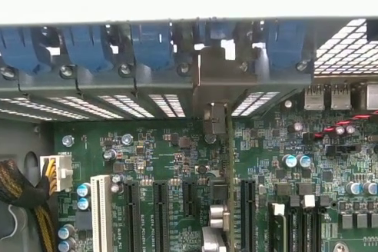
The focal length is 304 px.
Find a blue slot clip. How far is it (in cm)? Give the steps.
Position in the image: (143, 45)
Opposite edges: (132, 48), (171, 45)
Size in pixels = sqrt((171 - 132)**2 + (48 - 45)**2) = 39 px
True size ~ 1.2 cm
Depth = focal length * true size / size in pixels = 304 * 1.2 / 39 = 9.4 cm
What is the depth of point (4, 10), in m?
0.063
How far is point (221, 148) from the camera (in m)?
0.215
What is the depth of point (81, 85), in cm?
10.4
